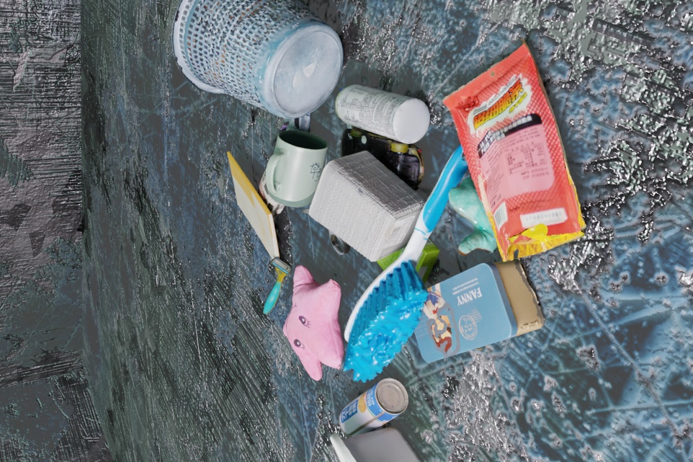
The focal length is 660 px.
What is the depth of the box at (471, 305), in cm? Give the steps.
Edge pixels: (414, 333), (536, 295)
True size parallel to the image plane ≈ 14.8 cm
Size in pixels = √((536 − 414)² + (333 − 295)²) = 128 px
Distance = focal length × true size ÷ size in pixels = 660 × 14.8 ÷ 128 = 76.3 cm
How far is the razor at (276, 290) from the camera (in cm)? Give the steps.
Edge pixels: (276, 257), (267, 314)
True size parallel to the image plane ≈ 11.1 cm
Size in pixels = √((276 − 267)² + (314 − 257)²) = 58 px
Distance = focal length × true size ÷ size in pixels = 660 × 11.1 ÷ 58 = 126.3 cm
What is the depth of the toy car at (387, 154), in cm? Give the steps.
Edge pixels: (342, 134), (423, 172)
True size parallel to the image plane ≈ 12.3 cm
Size in pixels = √((423 − 342)² + (172 − 134)²) = 89 px
Distance = focal length × true size ÷ size in pixels = 660 × 12.3 ÷ 89 = 91.2 cm
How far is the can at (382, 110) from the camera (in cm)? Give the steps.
Edge pixels: (334, 102), (429, 125)
True size parallel to the image plane ≈ 13.0 cm
Size in pixels = √((429 − 334)² + (125 − 102)²) = 98 px
Distance = focal length × true size ÷ size in pixels = 660 × 13.0 ÷ 98 = 87.6 cm
